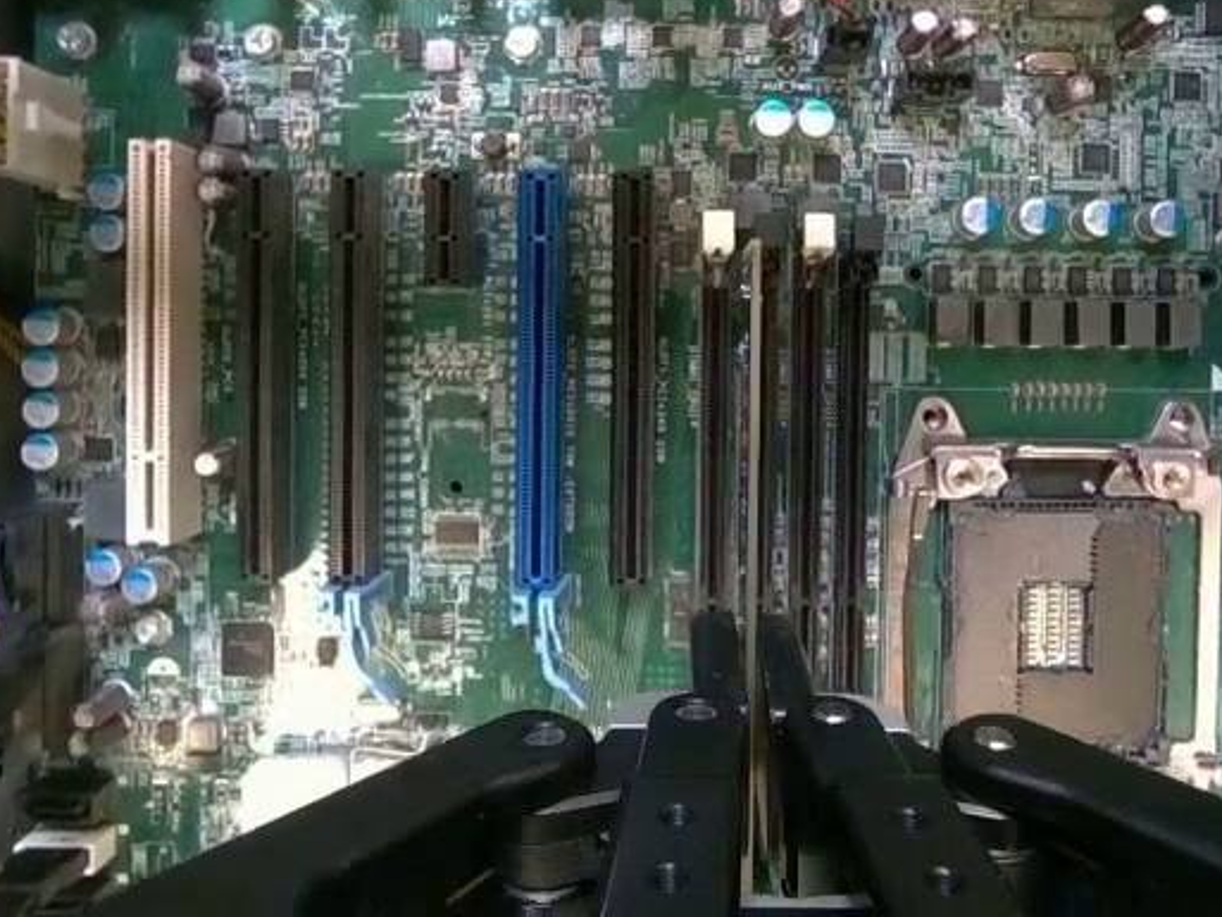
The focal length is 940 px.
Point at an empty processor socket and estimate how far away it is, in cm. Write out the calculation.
Position in the image: (1056, 596)
Opposite edges: (945, 616), (1161, 629)
Span in the image = √((1161 - 945)² + (629 - 616)²) = 216 px
Physical span ≈ 4.9 cm
Distance = focal length × physical span / span in the image = 940 × 4.9 / 216 = 21.3 cm
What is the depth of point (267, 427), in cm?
20.2
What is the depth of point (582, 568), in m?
0.212
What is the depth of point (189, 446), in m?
0.203
